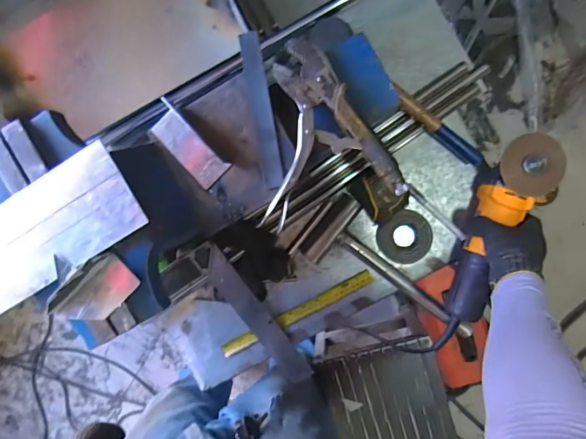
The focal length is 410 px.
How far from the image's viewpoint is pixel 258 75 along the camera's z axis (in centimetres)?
47.6

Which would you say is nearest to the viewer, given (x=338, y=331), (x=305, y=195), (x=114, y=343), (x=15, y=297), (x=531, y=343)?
(x=531, y=343)

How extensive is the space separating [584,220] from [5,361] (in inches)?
71.31

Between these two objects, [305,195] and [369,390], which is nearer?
[305,195]

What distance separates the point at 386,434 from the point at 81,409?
99.3cm

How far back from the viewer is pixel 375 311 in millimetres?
1199

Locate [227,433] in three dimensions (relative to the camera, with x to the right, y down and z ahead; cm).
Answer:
(-8.9, 29.2, 55.4)

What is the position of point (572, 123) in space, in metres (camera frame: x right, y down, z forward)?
(0.728, -0.250, 1.057)

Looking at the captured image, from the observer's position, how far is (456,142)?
61.3 centimetres

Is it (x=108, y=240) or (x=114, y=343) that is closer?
(x=108, y=240)

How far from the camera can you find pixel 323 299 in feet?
2.250

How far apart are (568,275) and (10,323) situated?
67.55 inches

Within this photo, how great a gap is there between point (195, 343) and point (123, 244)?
327 millimetres

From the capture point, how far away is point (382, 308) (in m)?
1.194

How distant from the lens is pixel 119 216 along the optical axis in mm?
430

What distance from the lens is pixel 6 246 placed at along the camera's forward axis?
44.5 centimetres

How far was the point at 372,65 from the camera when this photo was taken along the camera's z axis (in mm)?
493

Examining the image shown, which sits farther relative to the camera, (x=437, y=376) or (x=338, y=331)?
(x=338, y=331)

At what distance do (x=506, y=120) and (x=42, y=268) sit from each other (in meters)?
1.163

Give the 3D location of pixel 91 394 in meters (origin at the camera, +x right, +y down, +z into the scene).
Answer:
(-0.644, 0.559, 1.299)

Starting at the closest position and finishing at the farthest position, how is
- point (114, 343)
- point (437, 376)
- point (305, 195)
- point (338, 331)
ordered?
point (305, 195) < point (437, 376) < point (338, 331) < point (114, 343)

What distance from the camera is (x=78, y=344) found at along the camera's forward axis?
1280mm

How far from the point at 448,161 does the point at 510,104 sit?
25.25 inches
